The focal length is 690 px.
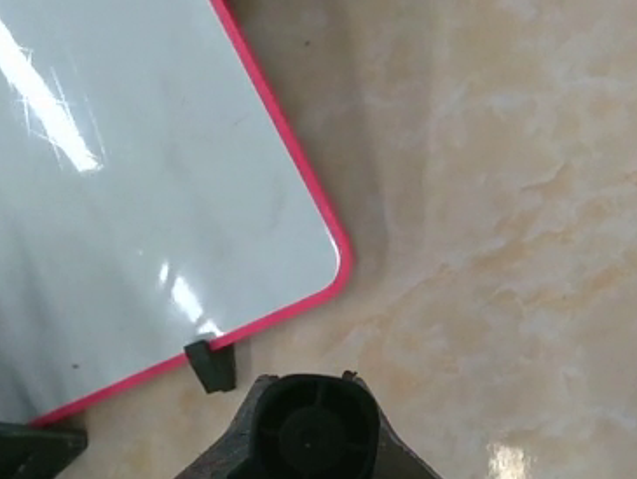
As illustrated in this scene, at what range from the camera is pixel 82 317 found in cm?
38.6

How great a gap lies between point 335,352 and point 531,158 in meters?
0.148

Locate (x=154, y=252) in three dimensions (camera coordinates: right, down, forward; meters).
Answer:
(-0.087, 0.007, 0.368)

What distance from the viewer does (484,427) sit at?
1.087ft

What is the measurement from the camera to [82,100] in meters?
0.366

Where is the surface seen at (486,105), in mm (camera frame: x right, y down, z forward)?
(92, -73, 379)

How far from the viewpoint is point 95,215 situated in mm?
371

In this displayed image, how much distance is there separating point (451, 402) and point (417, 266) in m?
0.075

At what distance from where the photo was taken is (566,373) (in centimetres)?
32.2

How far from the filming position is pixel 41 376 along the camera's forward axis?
16.06 inches

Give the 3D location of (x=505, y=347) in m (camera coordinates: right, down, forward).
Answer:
(0.094, 0.054, 0.338)

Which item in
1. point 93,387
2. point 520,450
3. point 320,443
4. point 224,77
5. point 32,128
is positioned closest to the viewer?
point 320,443

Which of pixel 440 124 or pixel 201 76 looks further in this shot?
pixel 440 124

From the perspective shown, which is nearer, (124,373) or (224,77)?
(224,77)

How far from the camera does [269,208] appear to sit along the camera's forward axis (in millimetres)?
361

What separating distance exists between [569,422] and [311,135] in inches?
8.78

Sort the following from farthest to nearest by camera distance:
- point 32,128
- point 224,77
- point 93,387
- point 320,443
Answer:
point 93,387, point 32,128, point 224,77, point 320,443

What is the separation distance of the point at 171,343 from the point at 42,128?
132 millimetres

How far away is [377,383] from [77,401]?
184 mm

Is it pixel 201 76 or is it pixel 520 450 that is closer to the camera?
pixel 520 450

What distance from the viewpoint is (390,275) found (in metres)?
0.377

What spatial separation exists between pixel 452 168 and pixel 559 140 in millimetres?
57

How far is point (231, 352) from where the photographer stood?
0.394m
